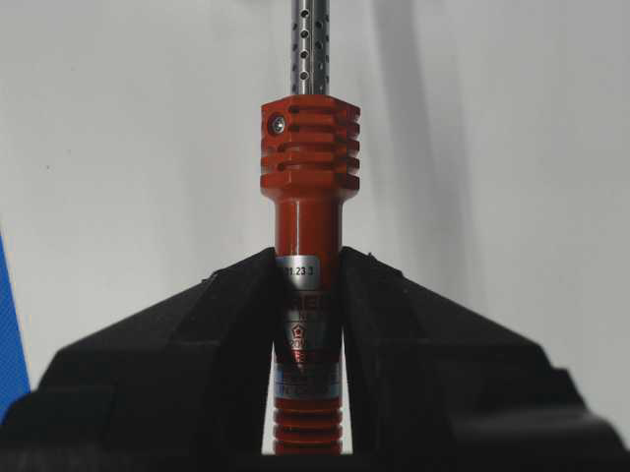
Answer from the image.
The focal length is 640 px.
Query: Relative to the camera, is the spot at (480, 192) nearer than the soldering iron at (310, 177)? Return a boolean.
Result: False
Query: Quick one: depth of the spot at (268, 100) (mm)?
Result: 209
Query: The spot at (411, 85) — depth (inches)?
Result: 8.2
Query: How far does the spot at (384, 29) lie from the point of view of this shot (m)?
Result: 0.206
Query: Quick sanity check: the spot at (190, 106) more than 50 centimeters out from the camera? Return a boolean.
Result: False
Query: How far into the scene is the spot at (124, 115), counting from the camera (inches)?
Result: 8.2
